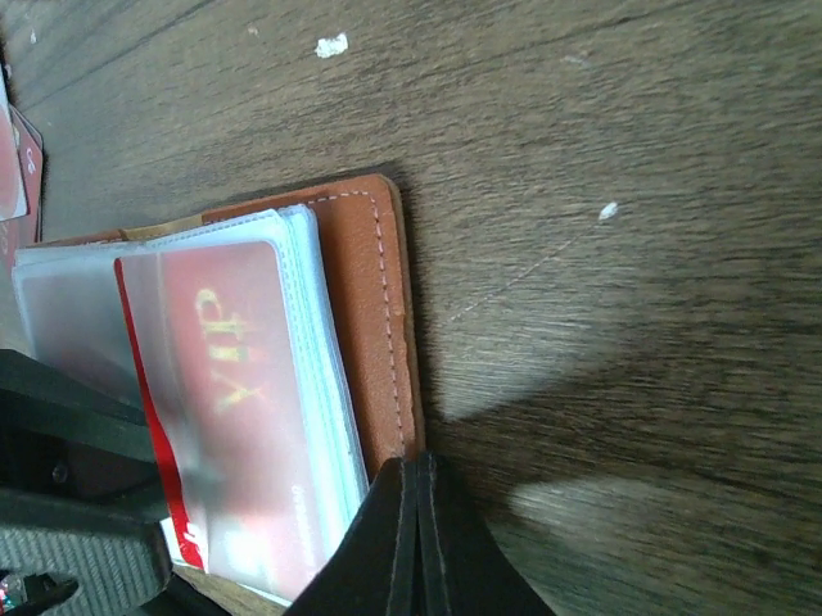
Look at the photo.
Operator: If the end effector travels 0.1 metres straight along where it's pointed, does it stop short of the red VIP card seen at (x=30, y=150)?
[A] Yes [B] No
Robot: [A]
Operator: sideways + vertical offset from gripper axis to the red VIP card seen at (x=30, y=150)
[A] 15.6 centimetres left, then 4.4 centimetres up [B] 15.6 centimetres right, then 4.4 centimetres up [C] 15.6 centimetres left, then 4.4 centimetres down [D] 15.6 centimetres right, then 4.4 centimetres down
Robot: [A]
